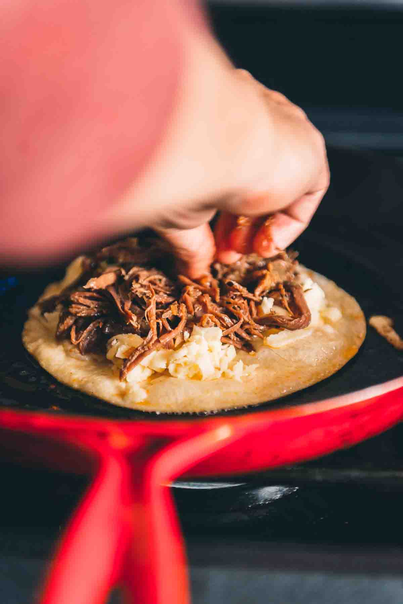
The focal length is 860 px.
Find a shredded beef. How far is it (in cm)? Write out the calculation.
Location: (174, 298)
Opposite edges: (39, 303), (302, 293)
Apparent size = √((302 − 39)² + (303 − 293)²) = 263 px
True size ≈ 12.3 cm
Distance = focal length × true size / apparent size = 860 × 12.3 / 263 = 40.2 cm
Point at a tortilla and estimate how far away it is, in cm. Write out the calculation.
Location: (216, 391)
Opposite edges: (44, 367), (353, 355)
Apparent size = √((353 − 44)² + (367 − 355)²) = 309 px
True size ≈ 13.8 cm
Distance = focal length × true size / apparent size = 860 × 13.8 / 309 = 38.4 cm
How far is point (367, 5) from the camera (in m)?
0.504
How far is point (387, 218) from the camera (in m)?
0.472
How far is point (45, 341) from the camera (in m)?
0.402
